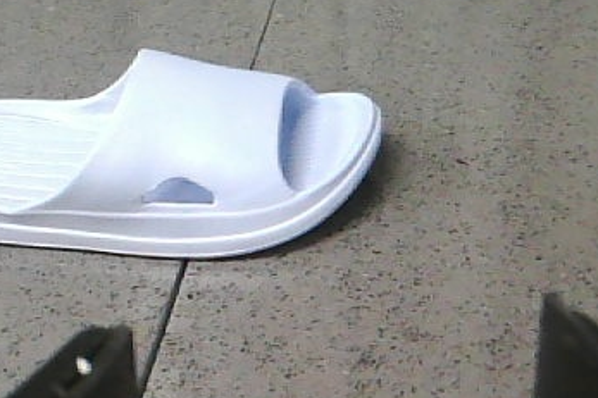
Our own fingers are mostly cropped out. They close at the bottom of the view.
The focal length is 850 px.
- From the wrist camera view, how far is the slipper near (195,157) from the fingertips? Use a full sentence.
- The straight-line distance between the gripper tips and the slipper near (195,157) is 26.5 centimeters.
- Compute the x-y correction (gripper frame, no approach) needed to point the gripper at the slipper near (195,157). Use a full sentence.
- To center the slipper near (195,157) on the tool axis, the gripper moves 5.8 centimeters to the left and 6.3 centimeters down.
